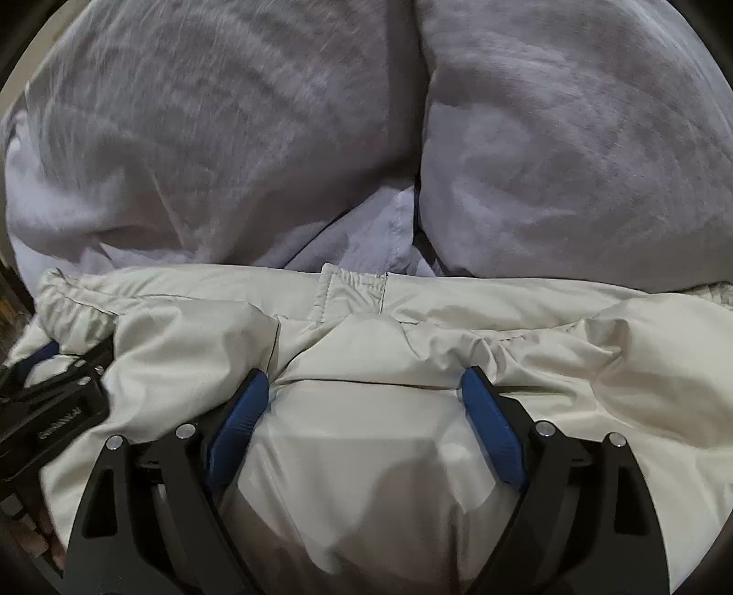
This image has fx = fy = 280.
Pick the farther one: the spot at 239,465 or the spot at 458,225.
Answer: Of the spot at 239,465 and the spot at 458,225, the camera is farther from the spot at 458,225.
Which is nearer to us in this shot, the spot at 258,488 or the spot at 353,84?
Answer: Between the spot at 258,488 and the spot at 353,84, the one more in the foreground is the spot at 258,488.
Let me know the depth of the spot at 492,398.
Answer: Along the camera's viewing axis, the spot at 492,398 is 8.4 centimetres out.
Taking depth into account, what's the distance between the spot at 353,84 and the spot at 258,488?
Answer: The direct distance between the spot at 353,84 and the spot at 258,488 works out to 16.1 centimetres.
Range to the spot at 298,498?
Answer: The distance between the lens and the spot at 298,498 is 7.1 centimetres.
